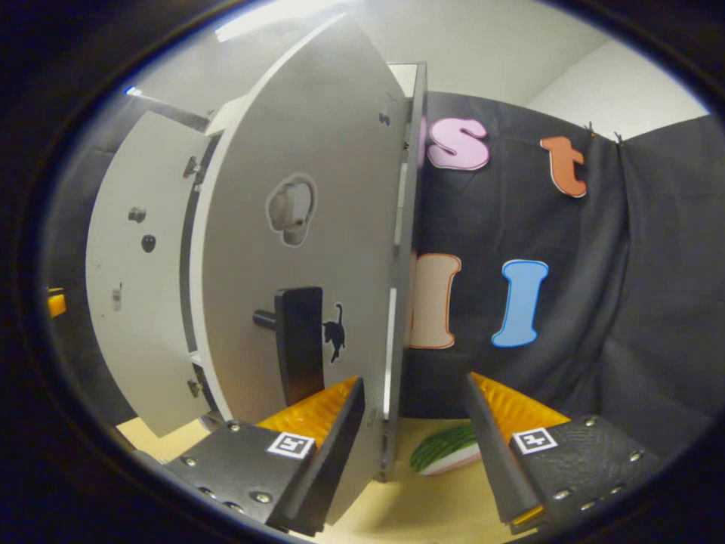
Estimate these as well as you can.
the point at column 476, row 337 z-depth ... 26.1 in
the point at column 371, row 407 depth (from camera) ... 11.8 in
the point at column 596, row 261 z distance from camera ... 20.8 in
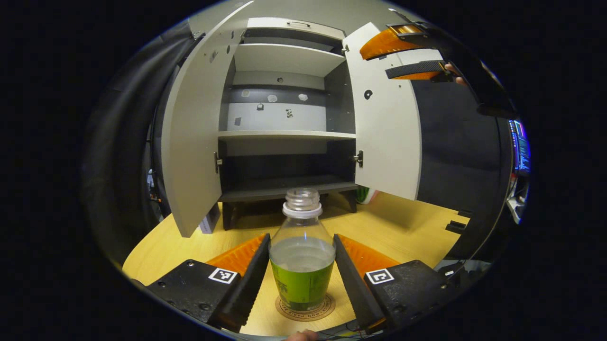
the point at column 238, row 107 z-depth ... 23.9 in
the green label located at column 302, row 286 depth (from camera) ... 3.8 in
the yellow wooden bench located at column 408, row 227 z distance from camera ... 15.6 in
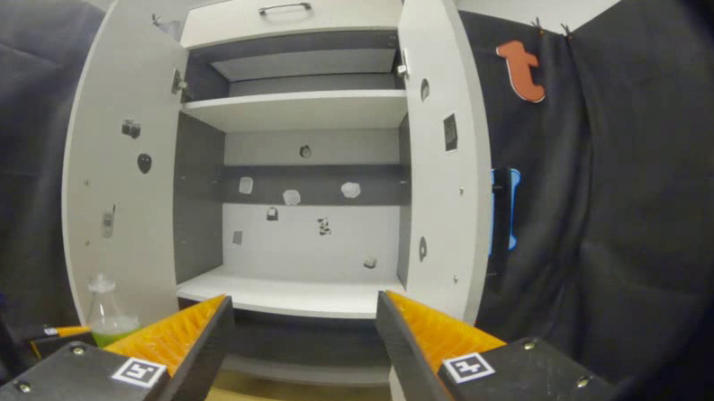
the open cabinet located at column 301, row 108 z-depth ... 21.9 in
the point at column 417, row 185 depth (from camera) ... 18.5 in
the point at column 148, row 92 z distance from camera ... 14.6 in
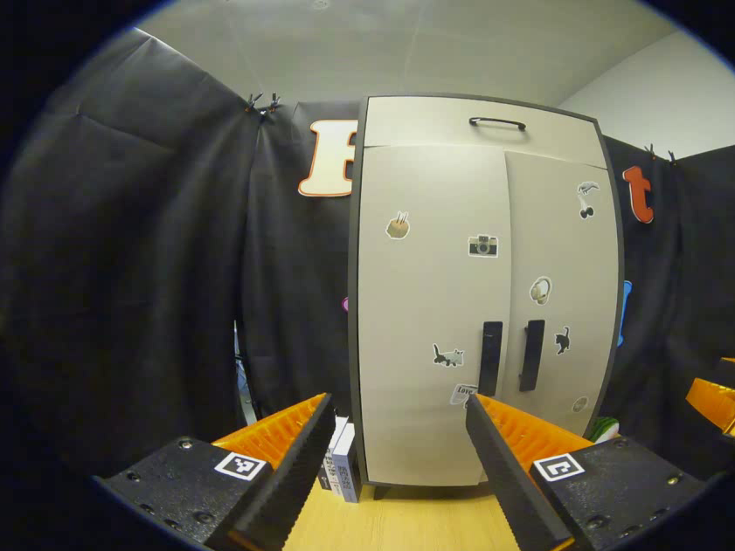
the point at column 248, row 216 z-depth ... 33.1 in
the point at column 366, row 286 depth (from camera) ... 18.0 in
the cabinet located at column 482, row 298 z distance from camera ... 16.1 in
